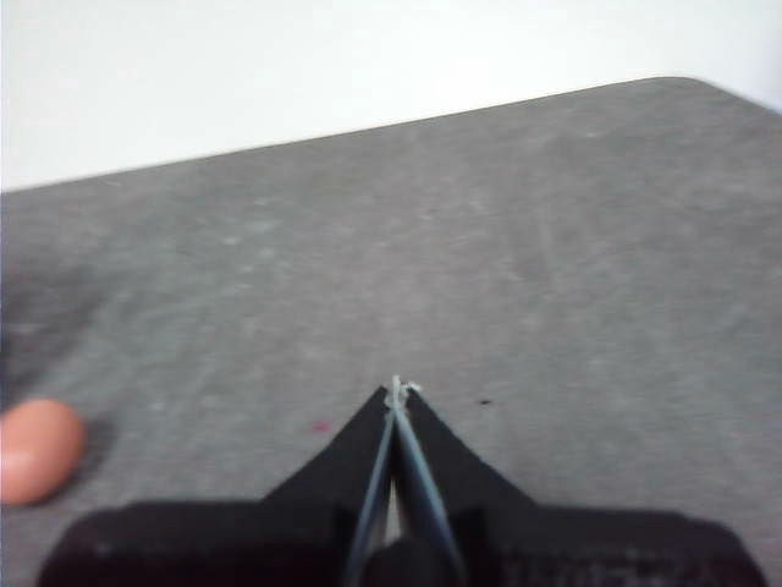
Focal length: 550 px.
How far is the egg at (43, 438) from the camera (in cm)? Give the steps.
True size: about 5.1 cm
Endpoints: (43, 399), (43, 498)
Size in pixels = 498 - 399 = 99 px
Distance from the camera = focal length * true size / size in pixels = 550 * 5.1 / 99 = 28.3 cm
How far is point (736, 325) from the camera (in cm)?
31.0
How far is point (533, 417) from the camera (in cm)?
27.7
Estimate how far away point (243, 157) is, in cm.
70.2
